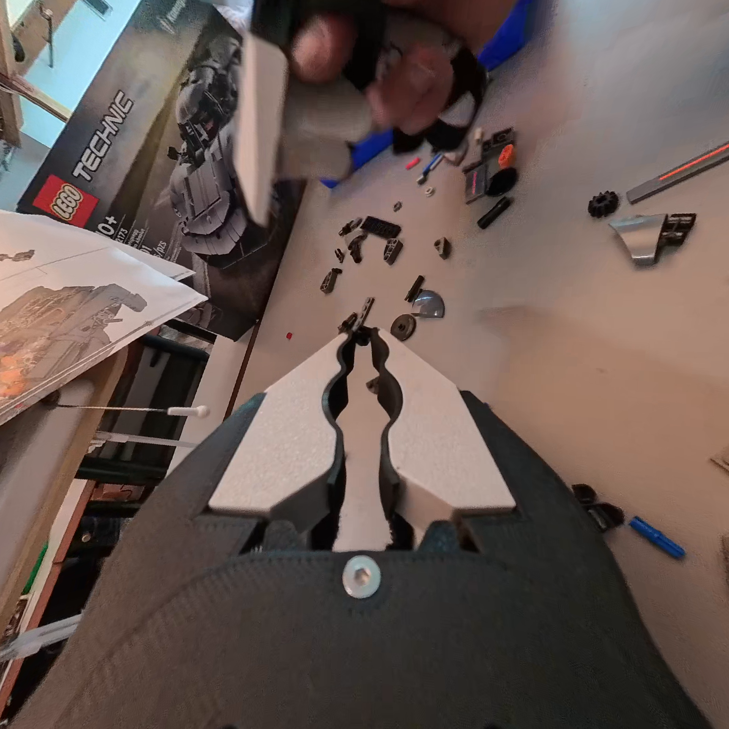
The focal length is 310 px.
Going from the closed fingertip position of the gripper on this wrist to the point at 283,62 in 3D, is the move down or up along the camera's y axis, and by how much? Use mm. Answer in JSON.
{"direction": "up", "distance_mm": 104}

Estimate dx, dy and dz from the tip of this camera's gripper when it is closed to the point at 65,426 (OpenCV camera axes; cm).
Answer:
(-19.7, 5.7, 5.0)

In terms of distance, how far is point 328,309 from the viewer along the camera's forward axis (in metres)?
0.341

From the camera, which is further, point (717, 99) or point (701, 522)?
point (717, 99)

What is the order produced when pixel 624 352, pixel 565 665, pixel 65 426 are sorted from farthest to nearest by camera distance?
pixel 65 426 > pixel 624 352 > pixel 565 665

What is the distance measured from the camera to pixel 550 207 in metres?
0.198

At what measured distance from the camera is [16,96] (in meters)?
4.447

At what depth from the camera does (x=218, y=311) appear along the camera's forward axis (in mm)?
441

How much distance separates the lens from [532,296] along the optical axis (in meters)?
0.185

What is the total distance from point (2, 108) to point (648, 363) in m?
7.972

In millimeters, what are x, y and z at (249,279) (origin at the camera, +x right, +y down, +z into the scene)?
(-172, -127, 456)

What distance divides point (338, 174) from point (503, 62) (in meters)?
0.234

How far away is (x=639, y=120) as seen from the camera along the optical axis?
177 millimetres

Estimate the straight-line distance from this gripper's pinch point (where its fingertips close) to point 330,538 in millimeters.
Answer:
164

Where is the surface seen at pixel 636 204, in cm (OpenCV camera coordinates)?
(14.6, -8.6, 16.4)

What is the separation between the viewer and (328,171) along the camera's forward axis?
183 mm

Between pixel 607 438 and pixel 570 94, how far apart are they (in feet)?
0.787

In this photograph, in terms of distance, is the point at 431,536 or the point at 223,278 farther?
the point at 223,278

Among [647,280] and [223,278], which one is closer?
[647,280]

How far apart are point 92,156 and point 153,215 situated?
0.071m

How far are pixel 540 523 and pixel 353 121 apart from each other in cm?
17.4

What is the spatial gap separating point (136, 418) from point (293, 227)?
100.2cm

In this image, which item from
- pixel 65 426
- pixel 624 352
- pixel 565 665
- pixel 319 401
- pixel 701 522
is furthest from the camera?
pixel 65 426

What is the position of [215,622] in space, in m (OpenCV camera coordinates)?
(-0.022, 0.037, 0.044)

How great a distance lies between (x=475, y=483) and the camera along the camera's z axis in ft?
0.222

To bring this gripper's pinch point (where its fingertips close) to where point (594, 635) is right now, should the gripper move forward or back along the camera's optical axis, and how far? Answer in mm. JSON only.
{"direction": "back", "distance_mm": 109}

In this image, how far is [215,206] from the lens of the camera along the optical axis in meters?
0.421
